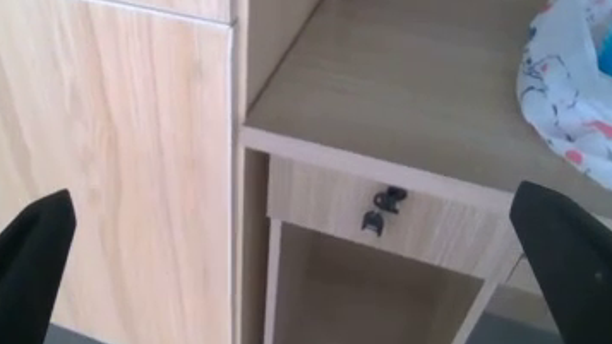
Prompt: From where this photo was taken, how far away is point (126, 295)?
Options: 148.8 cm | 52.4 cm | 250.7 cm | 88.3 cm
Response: 88.3 cm

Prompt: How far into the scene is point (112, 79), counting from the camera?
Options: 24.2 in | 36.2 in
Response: 24.2 in

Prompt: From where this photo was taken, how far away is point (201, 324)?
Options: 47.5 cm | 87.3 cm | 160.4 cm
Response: 87.3 cm

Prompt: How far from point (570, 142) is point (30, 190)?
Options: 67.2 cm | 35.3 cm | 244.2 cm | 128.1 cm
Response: 67.2 cm

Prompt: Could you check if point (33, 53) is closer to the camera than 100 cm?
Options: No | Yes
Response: Yes

